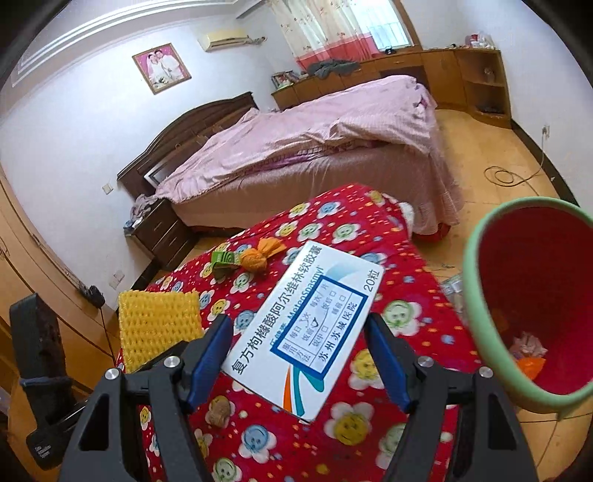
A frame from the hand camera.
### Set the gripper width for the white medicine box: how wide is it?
1.9 inches.

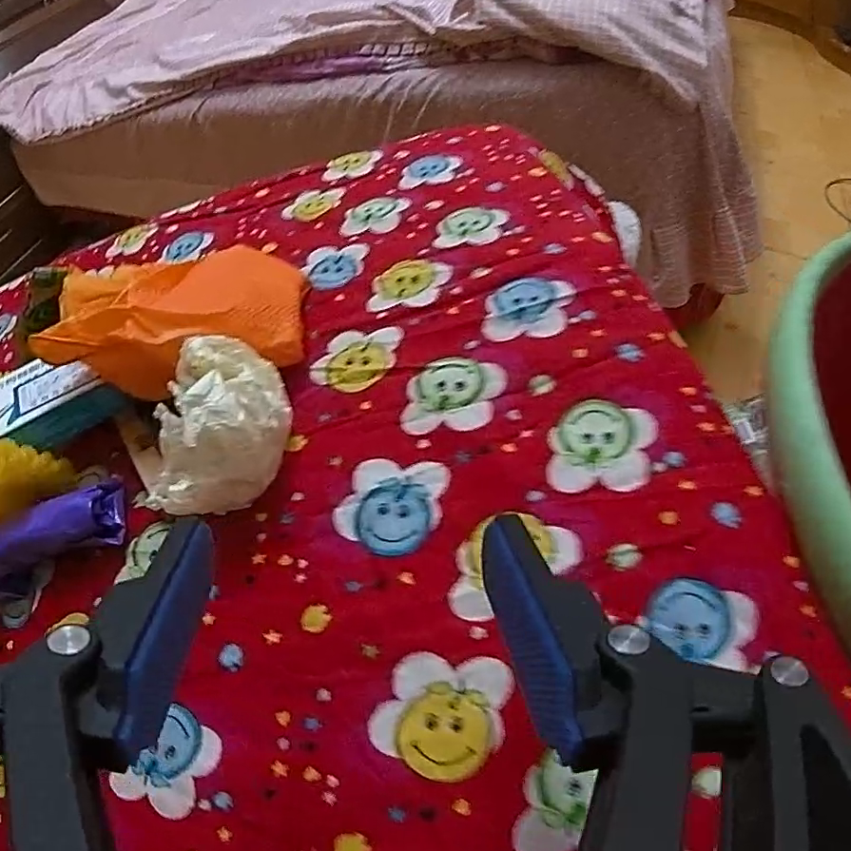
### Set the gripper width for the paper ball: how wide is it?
1.8 inches.

